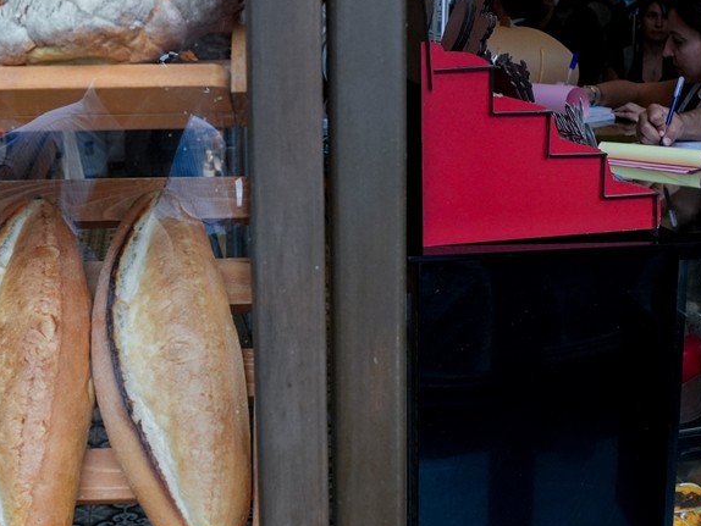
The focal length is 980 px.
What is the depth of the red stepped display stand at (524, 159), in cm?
133.5
